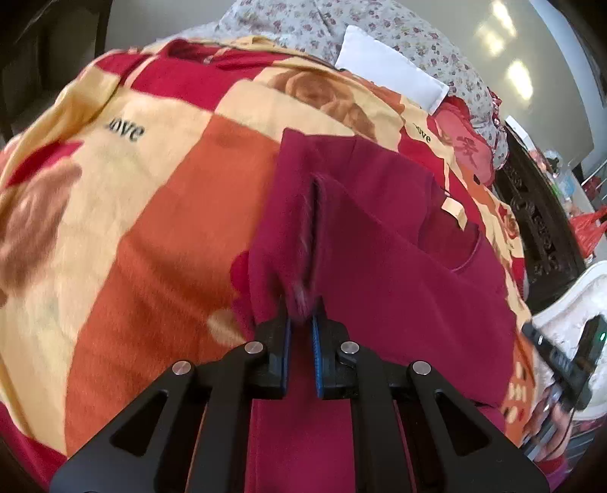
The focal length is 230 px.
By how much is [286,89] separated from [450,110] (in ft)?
2.544

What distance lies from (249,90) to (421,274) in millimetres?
240

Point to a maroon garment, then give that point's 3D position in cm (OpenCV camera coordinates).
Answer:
(379,265), at (6.0, 1.4, 16.7)

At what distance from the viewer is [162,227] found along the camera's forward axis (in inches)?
5.54

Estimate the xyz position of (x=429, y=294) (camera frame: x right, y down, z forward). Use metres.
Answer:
(0.119, 0.044, 0.187)

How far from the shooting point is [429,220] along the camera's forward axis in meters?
0.223

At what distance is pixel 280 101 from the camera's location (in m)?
0.198

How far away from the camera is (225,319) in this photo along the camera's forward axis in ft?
0.458

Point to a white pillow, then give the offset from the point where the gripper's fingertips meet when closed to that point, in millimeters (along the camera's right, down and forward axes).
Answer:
(390, 83), offset (280, -535, 412)

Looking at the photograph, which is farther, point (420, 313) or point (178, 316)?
point (420, 313)

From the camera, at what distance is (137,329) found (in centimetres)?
11.1

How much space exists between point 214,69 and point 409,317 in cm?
30.9

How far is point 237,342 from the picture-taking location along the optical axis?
0.450 feet

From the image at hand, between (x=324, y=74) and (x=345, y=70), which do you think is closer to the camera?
(x=324, y=74)

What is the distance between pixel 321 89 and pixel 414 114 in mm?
275

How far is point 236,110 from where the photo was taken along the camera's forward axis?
182 millimetres

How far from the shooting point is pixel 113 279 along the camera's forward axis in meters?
0.113

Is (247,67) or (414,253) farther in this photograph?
(247,67)

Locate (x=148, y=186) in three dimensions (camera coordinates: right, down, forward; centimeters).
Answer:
(-11.4, -4.6, 14.4)

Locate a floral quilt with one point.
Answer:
(303, 22)
